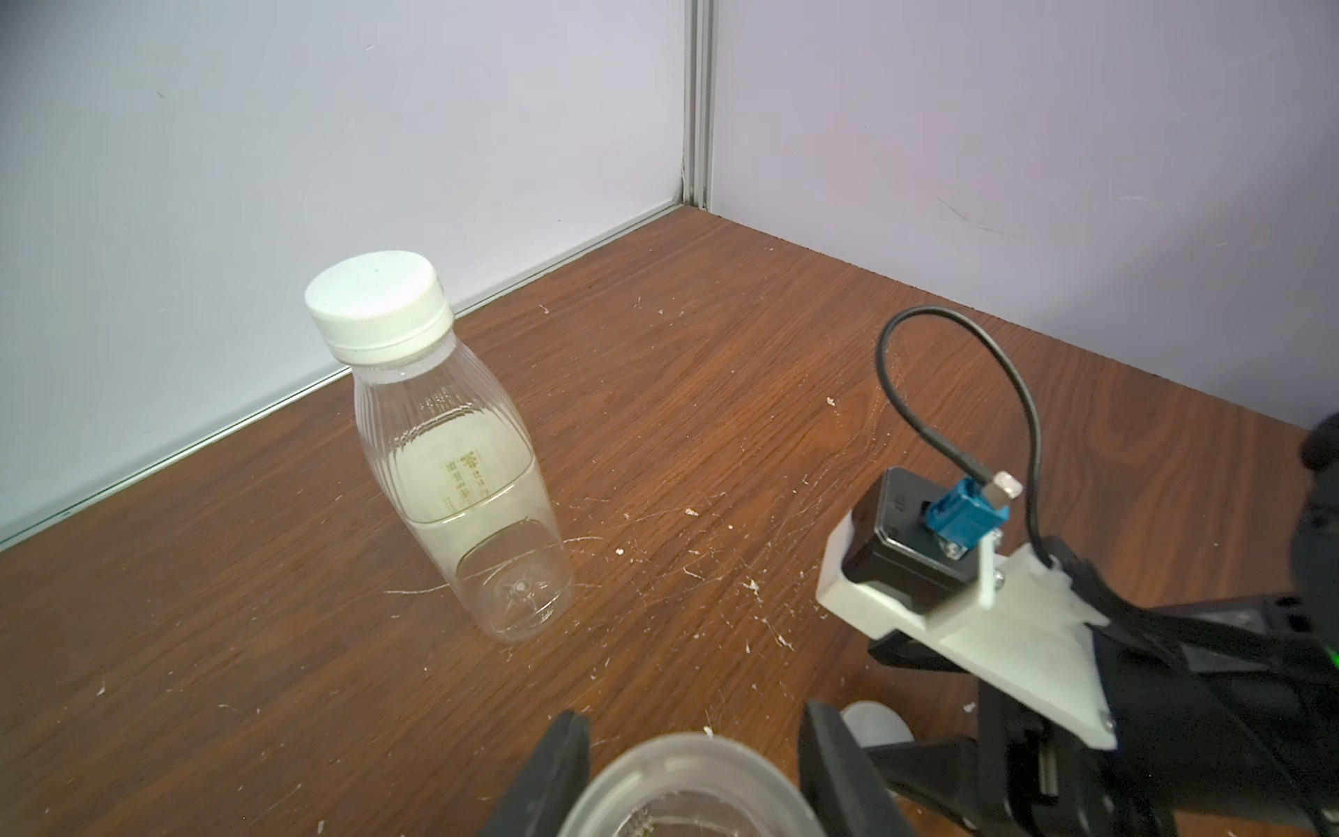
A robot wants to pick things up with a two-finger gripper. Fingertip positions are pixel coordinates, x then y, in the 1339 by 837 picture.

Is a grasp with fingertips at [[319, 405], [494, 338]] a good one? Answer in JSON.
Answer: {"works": true}

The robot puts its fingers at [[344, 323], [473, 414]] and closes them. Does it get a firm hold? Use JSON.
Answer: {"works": true}

